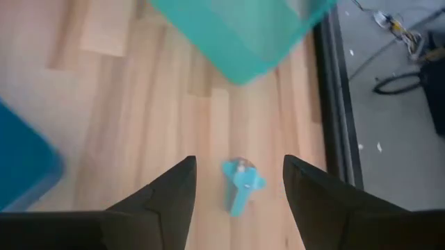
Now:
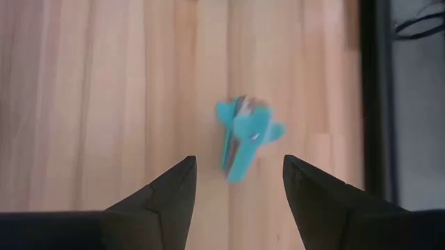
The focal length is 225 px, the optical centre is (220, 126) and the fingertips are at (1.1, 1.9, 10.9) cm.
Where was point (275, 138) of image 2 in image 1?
[261, 188]
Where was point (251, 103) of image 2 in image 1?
[245, 163]
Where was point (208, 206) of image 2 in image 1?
[215, 233]
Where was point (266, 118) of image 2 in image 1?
[254, 174]
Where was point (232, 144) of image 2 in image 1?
[232, 190]
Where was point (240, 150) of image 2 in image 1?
[238, 194]
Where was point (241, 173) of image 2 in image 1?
[240, 209]
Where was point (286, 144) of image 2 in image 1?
[267, 192]
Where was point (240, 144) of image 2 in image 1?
[237, 190]
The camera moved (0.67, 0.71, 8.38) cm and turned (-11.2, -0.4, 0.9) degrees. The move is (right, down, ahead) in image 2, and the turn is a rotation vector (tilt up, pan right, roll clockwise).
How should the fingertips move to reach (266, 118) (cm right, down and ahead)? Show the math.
Same point in image 1: (254, 174)
Lens distortion: small
Corrected for the turn = (254, 174) rotated by (11.2, 0.4, -0.9) degrees = (255, 129)
Disparity in x = 255 - 266 = -11 px
Pixels from centre = 255 - 220 = 35 px
Depth = (focal length × move right - pixels from centre × move ahead) / disparity = (225 × 0.67 - 35 × 8.38) / (-11) = (150.75 - 293.3) / (-11) = -142.55 / (-11) = 13.0 cm
Right of the camera = (x - centre x) × depth / focal length = (266 - 220) × 13.0 / 225 = 2.7 cm
Down from the camera = (y - centre y) × depth / focal length = (118 - 126) × 13.0 / 225 = -0.5 cm
Offset = (right, down, depth) - fingertips = (2.7, -0.5, 13.0) - (1.1, 1.9, 10.9) = (1.6, -2.4, 2.1) cm
Between the fingers? no
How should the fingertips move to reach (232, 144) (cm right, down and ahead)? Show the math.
Same point in image 1: (232, 190)
Lens distortion: small
Corrected for the turn = (232, 190) rotated by (11.2, 0.4, -0.9) degrees = (234, 144)
Disparity in x = 234 - 232 = 2 px, too small to triangulate
Depth ≈ 15.2 cm
Right of the camera = (x - centre x) × depth / focal length = (232 - 220) × 15.2 / 225 = 0.8 cm
Down from the camera = (y - centre y) × depth / focal length = (144 - 126) × 15.2 / 225 = 1.2 cm
Offset = (right, down, depth) - fingertips = (0.8, 1.2, 15.2) - (1.1, 1.9, 10.9) = (-0.3, -0.7, 4.3) cm
Between the fingers? no
